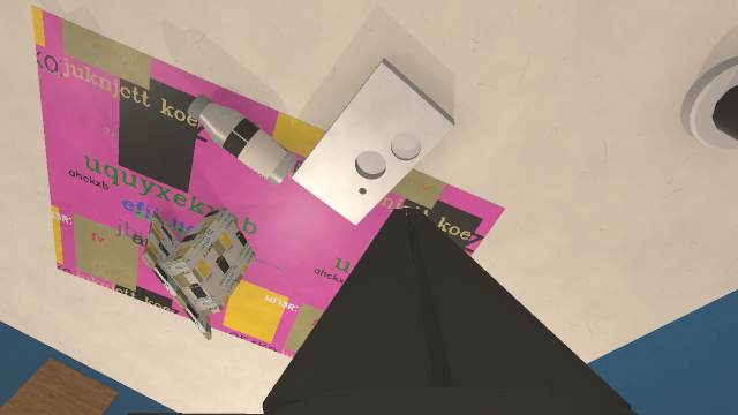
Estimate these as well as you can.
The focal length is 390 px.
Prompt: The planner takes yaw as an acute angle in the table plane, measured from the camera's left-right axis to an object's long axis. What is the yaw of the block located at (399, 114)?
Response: 52°

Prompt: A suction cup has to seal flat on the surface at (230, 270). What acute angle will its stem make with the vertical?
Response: 90°

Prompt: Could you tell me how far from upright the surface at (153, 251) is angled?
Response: 35°

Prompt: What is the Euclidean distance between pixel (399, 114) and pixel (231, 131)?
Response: 8 in

